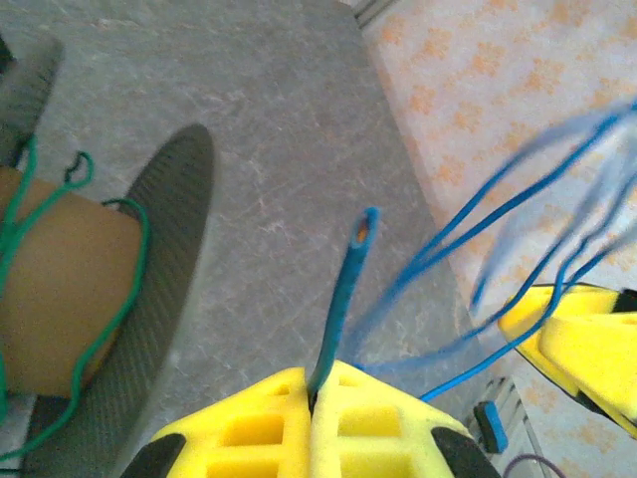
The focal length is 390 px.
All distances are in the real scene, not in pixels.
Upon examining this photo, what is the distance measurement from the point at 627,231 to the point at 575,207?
0.07m

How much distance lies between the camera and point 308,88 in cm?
54.1

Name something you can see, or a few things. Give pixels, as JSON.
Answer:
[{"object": "spool", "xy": [170, 259]}, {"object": "blue cable", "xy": [340, 300]}]

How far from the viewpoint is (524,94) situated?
61.3 centimetres

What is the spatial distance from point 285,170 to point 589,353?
362mm

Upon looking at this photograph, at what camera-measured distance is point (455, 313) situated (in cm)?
63.6

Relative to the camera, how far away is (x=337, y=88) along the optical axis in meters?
0.59

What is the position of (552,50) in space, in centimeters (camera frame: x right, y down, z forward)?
(35.7, -28.3, 57.8)

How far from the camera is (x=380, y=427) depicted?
7.2cm

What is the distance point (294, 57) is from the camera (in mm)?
540

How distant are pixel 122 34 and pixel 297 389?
1.317 ft

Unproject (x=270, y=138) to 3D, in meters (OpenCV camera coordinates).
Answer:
(-0.051, -0.118, 0.457)

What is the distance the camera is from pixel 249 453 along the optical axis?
0.06 metres

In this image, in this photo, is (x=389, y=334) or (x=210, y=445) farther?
(x=389, y=334)

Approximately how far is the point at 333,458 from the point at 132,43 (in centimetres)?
41.7

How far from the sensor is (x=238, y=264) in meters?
0.38

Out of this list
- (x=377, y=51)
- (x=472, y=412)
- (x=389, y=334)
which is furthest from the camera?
(x=377, y=51)

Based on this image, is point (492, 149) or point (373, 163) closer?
point (373, 163)
